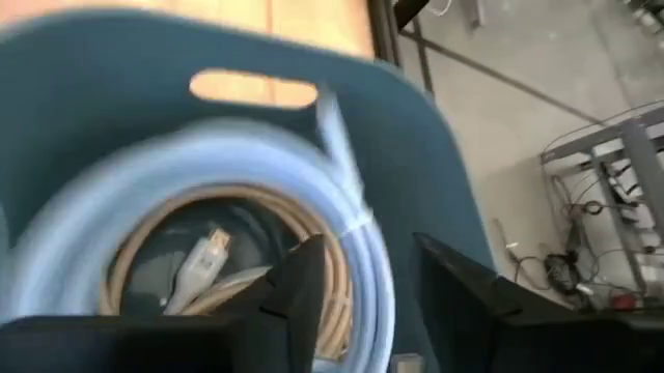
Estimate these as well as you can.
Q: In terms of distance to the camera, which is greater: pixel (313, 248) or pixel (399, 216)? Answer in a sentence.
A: Between pixel (313, 248) and pixel (399, 216), the object deeper in the scene is pixel (399, 216).
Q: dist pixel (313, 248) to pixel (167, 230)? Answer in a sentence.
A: Pixel (313, 248) and pixel (167, 230) sit about 12 cm from each other.
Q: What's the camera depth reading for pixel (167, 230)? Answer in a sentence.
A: Relative to the camera, pixel (167, 230) sits at a depth of 18 cm.
